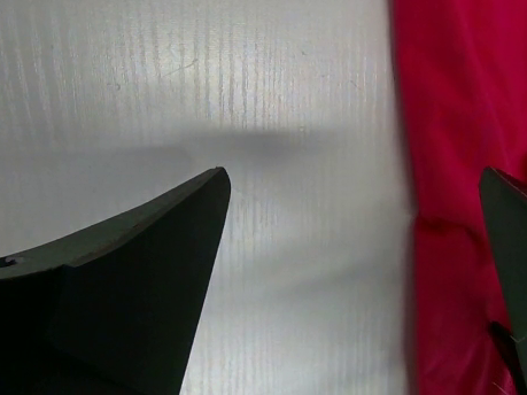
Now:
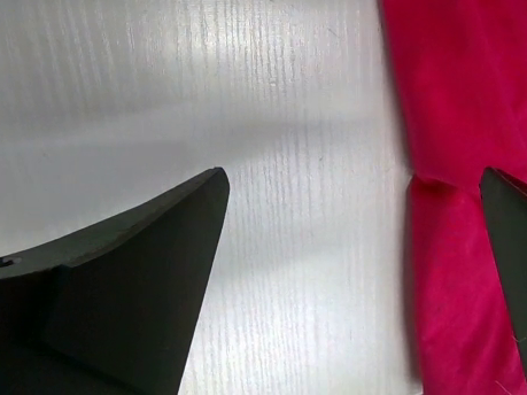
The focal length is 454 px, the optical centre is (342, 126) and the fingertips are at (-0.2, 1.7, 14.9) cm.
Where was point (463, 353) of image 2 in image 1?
[459, 386]
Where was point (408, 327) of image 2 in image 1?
[409, 365]
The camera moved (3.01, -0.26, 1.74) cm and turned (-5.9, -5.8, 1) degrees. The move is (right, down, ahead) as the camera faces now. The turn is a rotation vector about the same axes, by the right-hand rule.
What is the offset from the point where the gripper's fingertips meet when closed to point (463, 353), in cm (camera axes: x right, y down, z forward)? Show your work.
In image 1: (459, 386)
Lens distortion: small
Corrected for the turn = (459, 386) rotated by (5.9, 5.8, -1) degrees = (506, 332)
Parallax in x = 506 - 463 = 43 px
Pixels from centre = 506 - 342 = 164 px
Depth = (focal length * move right - pixels from centre * move ahead) / parallax = (454 * 3.01 - 164 * 1.74) / 43 = (1366.54 - 285.36) / 43 = 1081.18 / 43 = 25.1 cm
Right of the camera ≈ 6.8 cm
Down from the camera ≈ 12.7 cm
From the fingertips = (right, down, depth) - fingertips = (6.8, 12.7, 25.1) - (-0.2, 1.7, 14.9) = (7.0, 11.0, 10.2) cm
Would closing now pinch that exact spot? no
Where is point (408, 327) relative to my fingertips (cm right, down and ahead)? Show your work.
In image 1: (409, 365)
Lens distortion: small
Corrected for the turn = (409, 365) rotated by (5.9, 5.8, -1) degrees = (456, 311)
Parallax in x = 456 - 408 = 48 px
Pixels from centre = 456 - 342 = 114 px
Depth = (focal length * move right - pixels from centre * move ahead) / parallax = (454 * 3.01 - 114 * 1.74) / 48 = (1366.54 - 198.36) / 48 = 1168.18 / 48 = 24.3 cm
Right of the camera = (x - centre x) * depth / focal length = (408 - 342) * 24.3 / 454 = 3.5 cm
Down from the camera = (y - centre y) * depth / focal length = (327 - 126) * 24.3 / 454 = 10.8 cm
From the fingertips = (right, down, depth) - fingertips = (3.5, 10.8, 24.3) - (-0.2, 1.7, 14.9) = (3.7, 9.1, 9.4) cm
Would closing now pinch that exact spot? no
